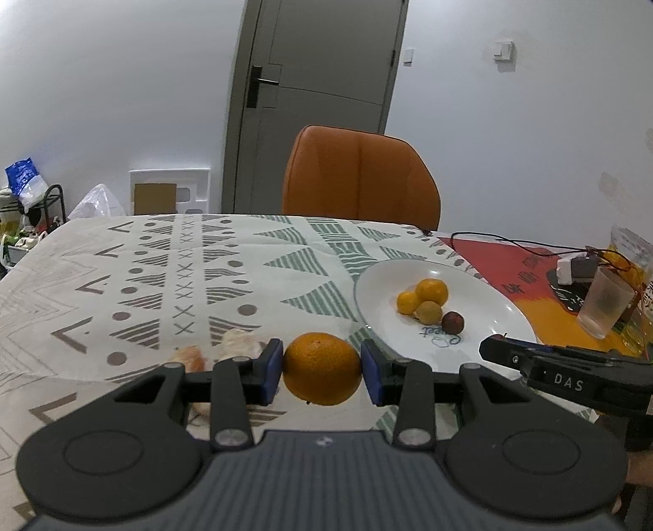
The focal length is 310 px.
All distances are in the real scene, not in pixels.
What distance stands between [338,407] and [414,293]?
166mm

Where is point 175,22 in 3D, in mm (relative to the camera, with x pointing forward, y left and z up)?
(1082, 761, 1240)

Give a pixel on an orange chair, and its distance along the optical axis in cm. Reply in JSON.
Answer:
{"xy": [360, 180], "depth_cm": 84.4}

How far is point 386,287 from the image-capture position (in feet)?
1.135

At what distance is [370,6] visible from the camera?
1.307 meters

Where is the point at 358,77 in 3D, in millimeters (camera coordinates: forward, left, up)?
(1519, -182, 1054)

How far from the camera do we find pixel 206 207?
1.607 meters

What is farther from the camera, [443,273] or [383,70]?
[383,70]

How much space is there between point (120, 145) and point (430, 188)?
1532 millimetres

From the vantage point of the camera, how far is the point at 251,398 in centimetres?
9.5

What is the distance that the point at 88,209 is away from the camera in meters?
1.200

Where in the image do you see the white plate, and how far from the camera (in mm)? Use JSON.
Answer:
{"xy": [490, 297], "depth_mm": 349}

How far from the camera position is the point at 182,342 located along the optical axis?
0.809 feet

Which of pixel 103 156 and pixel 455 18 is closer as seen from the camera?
pixel 455 18

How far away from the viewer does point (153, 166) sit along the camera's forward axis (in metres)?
1.433

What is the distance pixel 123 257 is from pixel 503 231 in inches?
42.89

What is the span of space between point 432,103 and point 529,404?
5.032 feet

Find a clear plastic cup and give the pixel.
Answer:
(605, 304)

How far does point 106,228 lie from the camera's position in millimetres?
406

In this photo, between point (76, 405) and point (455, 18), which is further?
point (455, 18)
